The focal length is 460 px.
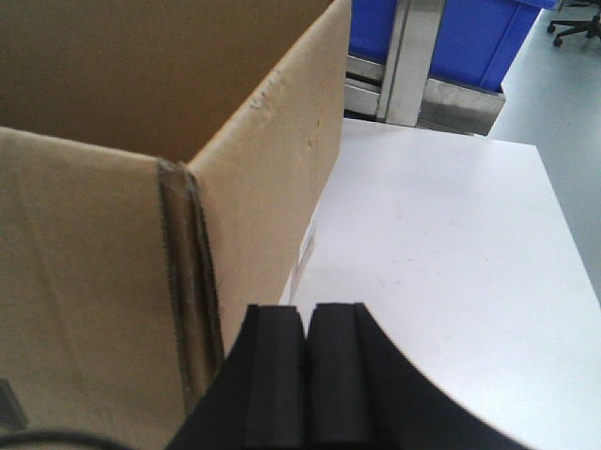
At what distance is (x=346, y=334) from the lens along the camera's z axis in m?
0.09

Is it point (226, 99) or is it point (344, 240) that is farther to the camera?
point (344, 240)

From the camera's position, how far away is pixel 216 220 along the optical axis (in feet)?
0.50

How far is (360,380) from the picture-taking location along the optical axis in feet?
0.27

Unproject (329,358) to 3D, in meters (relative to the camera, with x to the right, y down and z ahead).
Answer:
(0.006, 0.028, 0.087)

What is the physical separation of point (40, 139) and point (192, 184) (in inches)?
1.78

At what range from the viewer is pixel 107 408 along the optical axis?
20.9 centimetres

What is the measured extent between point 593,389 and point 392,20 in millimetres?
518

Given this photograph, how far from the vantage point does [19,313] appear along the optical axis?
0.18 meters

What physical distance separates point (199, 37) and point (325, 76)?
0.447 ft

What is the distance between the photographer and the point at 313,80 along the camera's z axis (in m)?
0.27

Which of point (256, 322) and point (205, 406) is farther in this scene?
point (256, 322)

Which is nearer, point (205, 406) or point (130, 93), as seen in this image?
point (205, 406)

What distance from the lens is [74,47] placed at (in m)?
0.41

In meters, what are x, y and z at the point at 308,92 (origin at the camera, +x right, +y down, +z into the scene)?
(0.005, -0.067, 0.265)

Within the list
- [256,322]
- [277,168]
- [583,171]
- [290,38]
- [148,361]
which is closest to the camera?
[256,322]

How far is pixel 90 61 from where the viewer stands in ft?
1.37

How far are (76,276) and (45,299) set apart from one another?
0.02 meters

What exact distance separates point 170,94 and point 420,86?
42.0 centimetres

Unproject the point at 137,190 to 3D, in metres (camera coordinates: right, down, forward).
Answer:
(-0.047, -0.006, 0.136)

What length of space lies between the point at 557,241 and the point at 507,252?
69mm

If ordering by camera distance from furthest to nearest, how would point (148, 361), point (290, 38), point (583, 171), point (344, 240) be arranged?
point (583, 171), point (344, 240), point (290, 38), point (148, 361)

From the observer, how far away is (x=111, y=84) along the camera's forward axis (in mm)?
422
